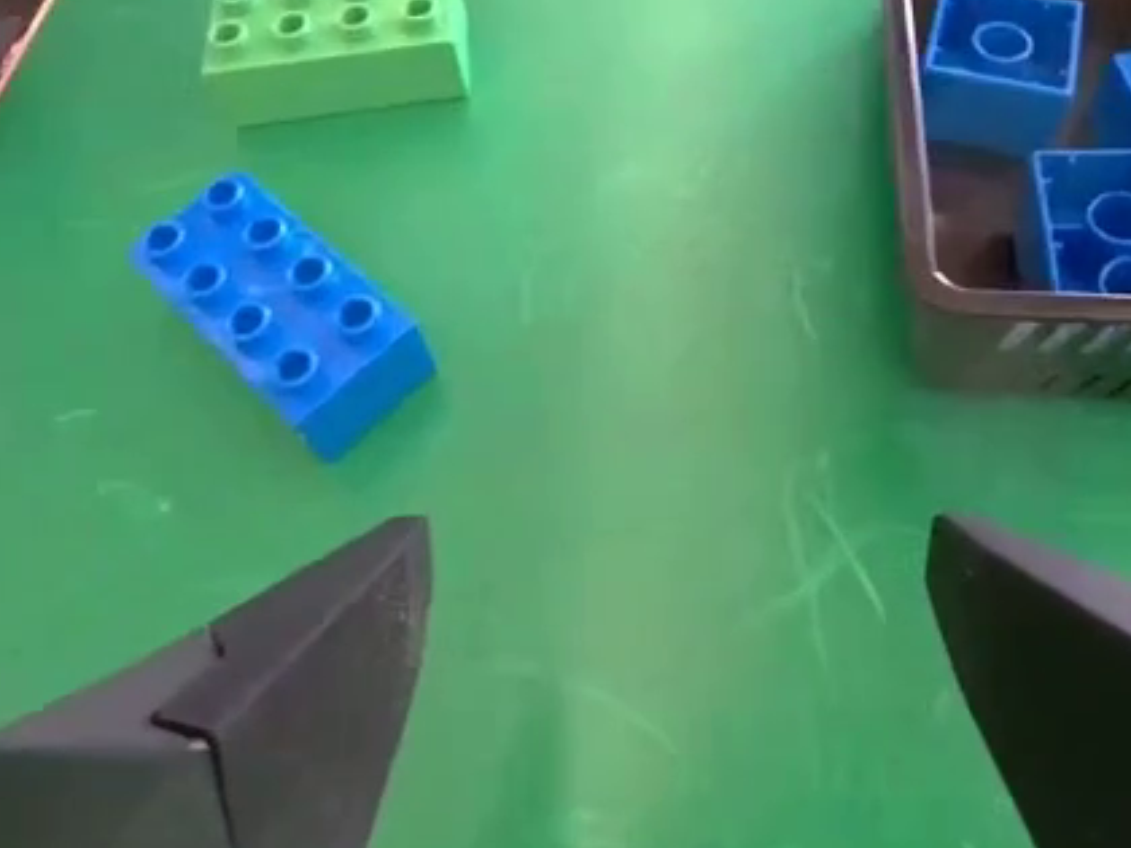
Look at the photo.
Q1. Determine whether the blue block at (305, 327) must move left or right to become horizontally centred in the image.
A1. Right.

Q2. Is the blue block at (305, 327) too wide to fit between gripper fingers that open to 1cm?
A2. Yes.

